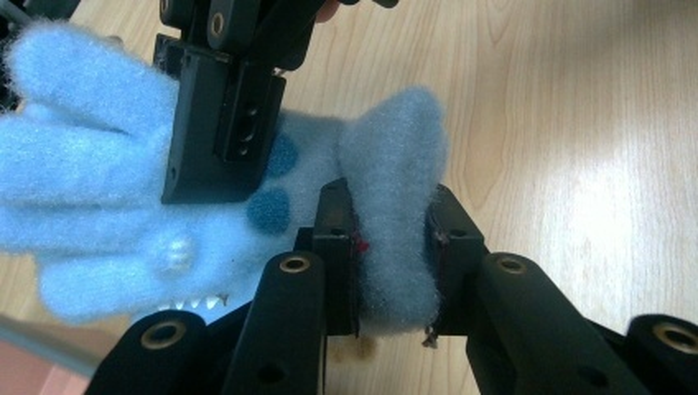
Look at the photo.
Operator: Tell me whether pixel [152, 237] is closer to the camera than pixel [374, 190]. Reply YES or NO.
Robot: NO
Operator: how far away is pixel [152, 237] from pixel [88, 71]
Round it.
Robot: 5 cm
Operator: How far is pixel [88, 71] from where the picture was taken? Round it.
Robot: 8 cm
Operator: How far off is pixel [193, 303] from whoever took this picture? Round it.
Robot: 10 cm
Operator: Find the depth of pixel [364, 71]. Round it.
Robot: 28 cm
